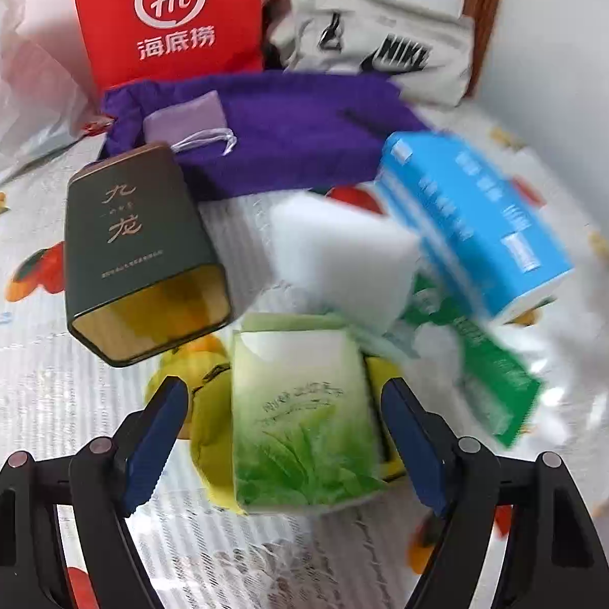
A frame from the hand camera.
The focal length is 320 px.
Operator: With a depth crop keeping only points farther than some threshold, which of the thin white sheet-like wipe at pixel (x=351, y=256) or the green wipes pack at pixel (x=305, y=436) could be kept while the other is removed?
[A] the thin white sheet-like wipe [B] the green wipes pack
Robot: [A] the thin white sheet-like wipe
Operator: Panning a tight window horizontally from the thin white sheet-like wipe toward the blue tissue pack at pixel (x=484, y=243): is that a pan to the left or right?
[A] left [B] right
Robot: [B] right
Operator: Were this image turned on its side clockwise, would the blue tissue pack at pixel (x=484, y=243) be shown below or above the thin white sheet-like wipe?
[A] above [B] below
Robot: [B] below
Operator: Treating the picture as a map oriented with north at the top, which is further south: the green wipes pack at pixel (x=305, y=436) or the thin white sheet-like wipe?
[A] the green wipes pack [B] the thin white sheet-like wipe
Robot: [A] the green wipes pack
